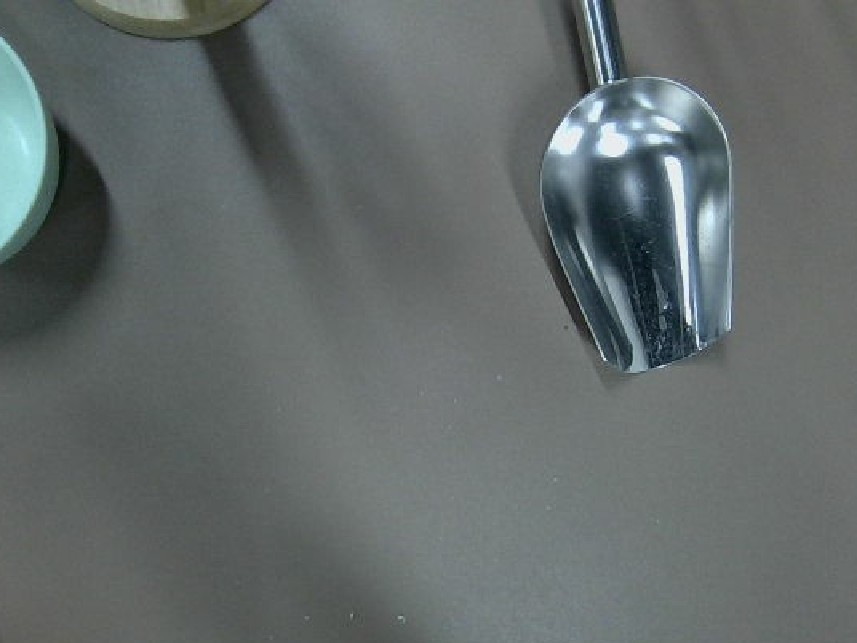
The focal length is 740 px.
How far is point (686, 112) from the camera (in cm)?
35.9
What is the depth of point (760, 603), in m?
0.407
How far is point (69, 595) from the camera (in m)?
0.399
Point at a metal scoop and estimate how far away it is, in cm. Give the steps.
Position in the image: (637, 160)
Endpoints: (541, 186), (731, 186)
Size in pixels = 731 − 541 = 190 px
Physical size ≈ 9.5 cm
Distance = focal length × physical size ÷ size in pixels = 740 × 9.5 ÷ 190 = 37.0 cm
